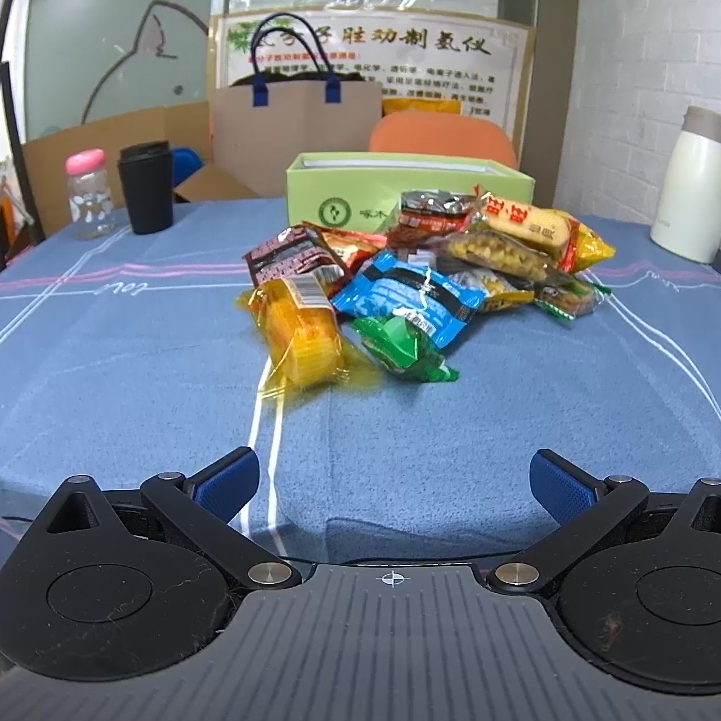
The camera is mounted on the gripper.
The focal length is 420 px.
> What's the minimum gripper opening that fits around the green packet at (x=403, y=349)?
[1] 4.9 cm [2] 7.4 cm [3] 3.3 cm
3
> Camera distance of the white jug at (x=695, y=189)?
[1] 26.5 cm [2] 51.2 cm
2
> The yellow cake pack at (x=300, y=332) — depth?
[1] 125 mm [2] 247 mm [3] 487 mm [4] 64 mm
2
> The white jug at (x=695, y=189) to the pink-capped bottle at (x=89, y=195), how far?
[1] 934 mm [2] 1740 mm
1
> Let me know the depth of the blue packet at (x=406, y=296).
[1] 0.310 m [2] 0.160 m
1
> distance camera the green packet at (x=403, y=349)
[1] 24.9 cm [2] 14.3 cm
1
